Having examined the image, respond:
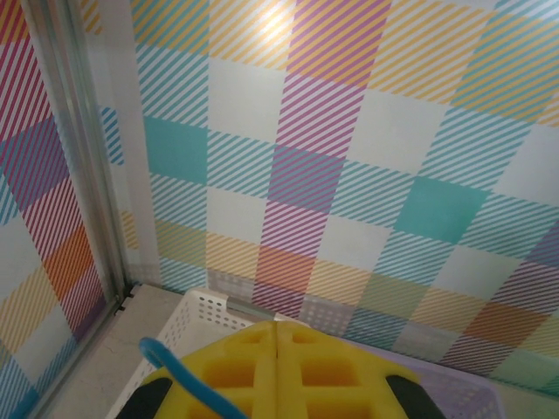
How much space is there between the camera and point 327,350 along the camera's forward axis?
0.241 ft

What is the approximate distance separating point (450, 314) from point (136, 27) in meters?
0.585

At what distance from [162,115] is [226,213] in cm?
16.2

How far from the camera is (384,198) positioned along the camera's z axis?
1.434 feet

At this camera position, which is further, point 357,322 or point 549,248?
point 357,322

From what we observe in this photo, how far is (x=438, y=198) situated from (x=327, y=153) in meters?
0.150

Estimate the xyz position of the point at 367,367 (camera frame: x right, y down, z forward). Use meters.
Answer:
(0.018, 0.031, 0.066)

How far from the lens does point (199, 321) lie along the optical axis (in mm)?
579

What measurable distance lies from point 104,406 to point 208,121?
1.371 feet

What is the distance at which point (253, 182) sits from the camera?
46.5cm

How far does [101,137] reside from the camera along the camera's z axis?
0.467m

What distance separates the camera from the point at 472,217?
0.427m

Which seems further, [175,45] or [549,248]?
[549,248]

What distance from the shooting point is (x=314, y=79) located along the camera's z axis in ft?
1.208

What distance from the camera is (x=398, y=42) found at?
33.1 centimetres

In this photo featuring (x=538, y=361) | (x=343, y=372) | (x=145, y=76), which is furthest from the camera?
(x=538, y=361)

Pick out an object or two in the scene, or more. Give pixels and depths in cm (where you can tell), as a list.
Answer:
- white basket (197, 314): 57.2 cm
- blue strand (179, 374)

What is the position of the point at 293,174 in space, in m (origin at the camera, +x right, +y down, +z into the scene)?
(0.025, -0.047, 0.444)
